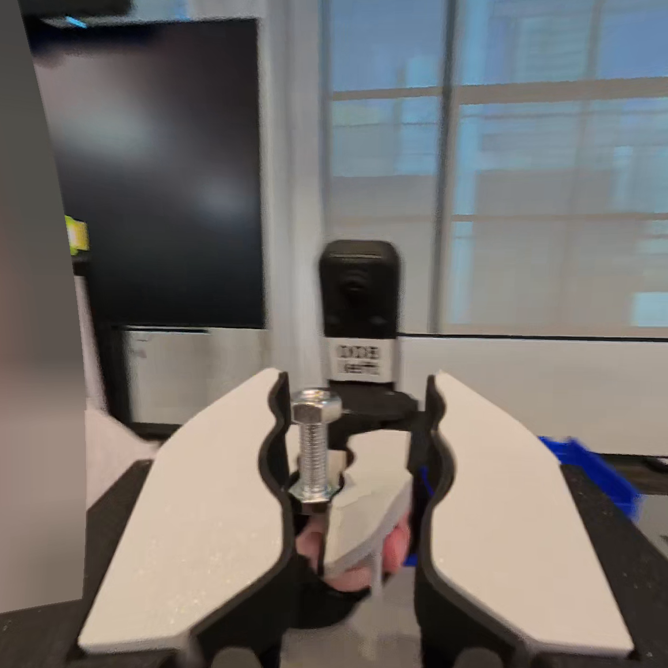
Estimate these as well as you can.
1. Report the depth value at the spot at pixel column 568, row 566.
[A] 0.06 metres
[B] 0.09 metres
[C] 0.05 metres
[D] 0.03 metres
A
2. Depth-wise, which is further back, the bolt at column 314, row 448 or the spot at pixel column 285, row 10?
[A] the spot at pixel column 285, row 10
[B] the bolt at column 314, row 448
A
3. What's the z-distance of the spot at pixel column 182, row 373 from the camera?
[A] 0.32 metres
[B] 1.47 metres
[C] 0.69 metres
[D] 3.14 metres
D
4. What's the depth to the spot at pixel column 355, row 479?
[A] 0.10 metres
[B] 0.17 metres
B
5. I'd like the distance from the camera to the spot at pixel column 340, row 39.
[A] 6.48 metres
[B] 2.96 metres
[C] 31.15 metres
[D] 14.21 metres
B
